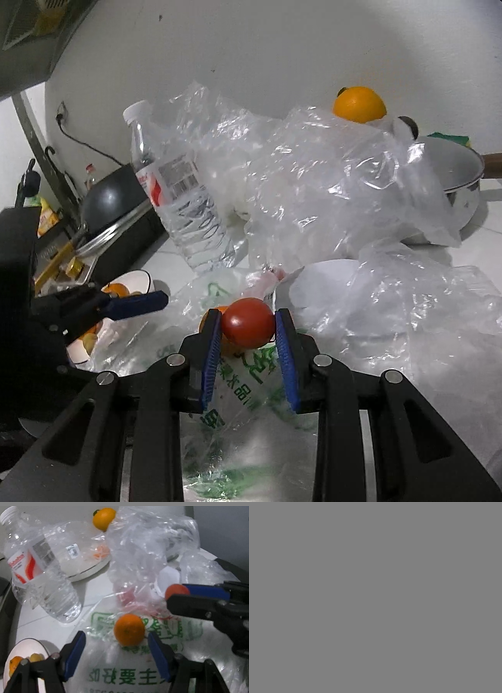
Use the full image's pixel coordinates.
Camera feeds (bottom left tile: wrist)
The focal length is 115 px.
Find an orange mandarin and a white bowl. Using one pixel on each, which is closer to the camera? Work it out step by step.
Orange mandarin: pixel (129, 629), depth ≈ 13.0 cm
White bowl: pixel (23, 646), depth ≈ 16.2 cm
Depths: 13.0 < 16.2
Closer: orange mandarin
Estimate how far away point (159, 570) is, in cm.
14.3
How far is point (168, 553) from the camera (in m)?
0.138
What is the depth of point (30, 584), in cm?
13.0
